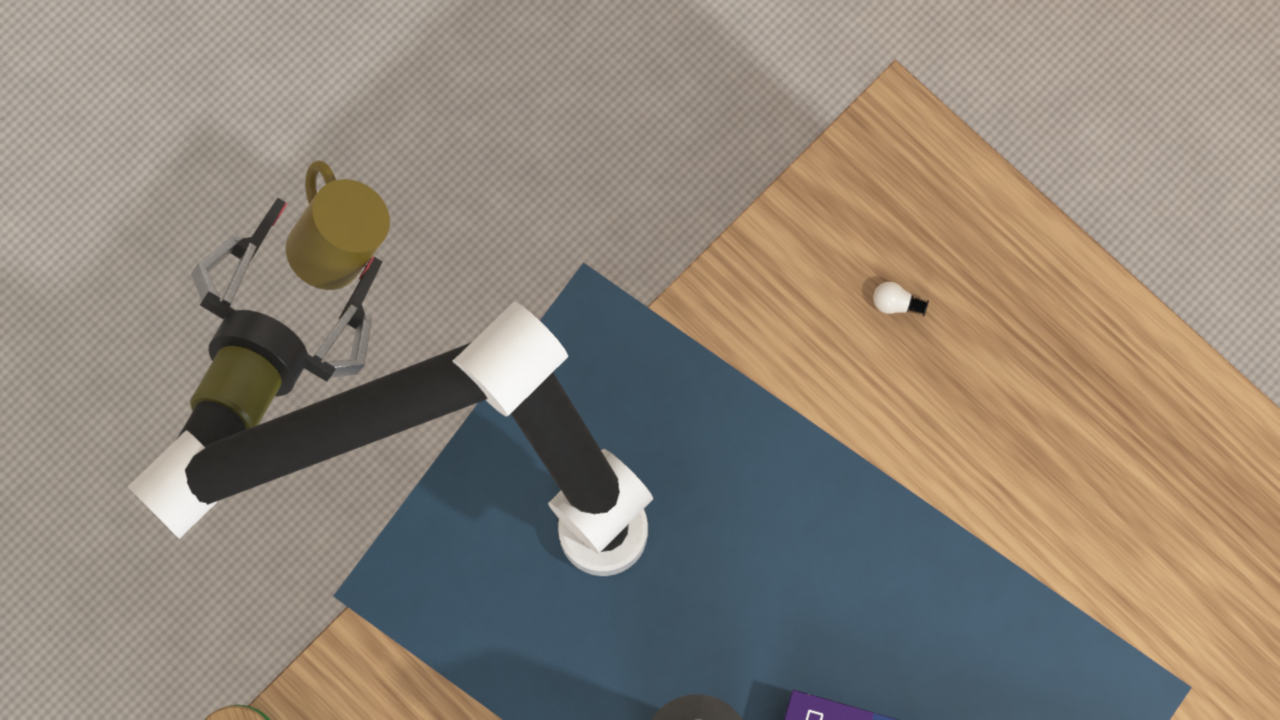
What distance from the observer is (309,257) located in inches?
101.46

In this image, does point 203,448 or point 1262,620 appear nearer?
point 203,448

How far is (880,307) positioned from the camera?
272.3cm

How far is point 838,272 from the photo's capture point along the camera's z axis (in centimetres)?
275.1

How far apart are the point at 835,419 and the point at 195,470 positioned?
621 mm

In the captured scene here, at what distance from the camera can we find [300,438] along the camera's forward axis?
7.757 feet

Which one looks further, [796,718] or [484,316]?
[484,316]

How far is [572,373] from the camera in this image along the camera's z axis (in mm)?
2730

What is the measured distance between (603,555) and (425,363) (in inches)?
15.56

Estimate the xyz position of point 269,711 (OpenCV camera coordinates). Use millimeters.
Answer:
(-330, 313, 2661)

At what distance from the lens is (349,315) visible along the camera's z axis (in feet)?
8.375

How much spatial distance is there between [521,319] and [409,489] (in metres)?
1.106

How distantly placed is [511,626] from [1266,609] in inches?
26.64

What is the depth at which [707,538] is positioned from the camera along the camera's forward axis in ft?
8.841

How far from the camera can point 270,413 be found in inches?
133.33

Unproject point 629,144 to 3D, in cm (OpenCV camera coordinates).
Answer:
(-1.2, -24.9, 345.7)

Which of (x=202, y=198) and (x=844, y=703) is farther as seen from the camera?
(x=202, y=198)

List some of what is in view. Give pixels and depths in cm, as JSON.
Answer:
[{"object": "mug", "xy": [336, 230], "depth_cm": 255.1}]
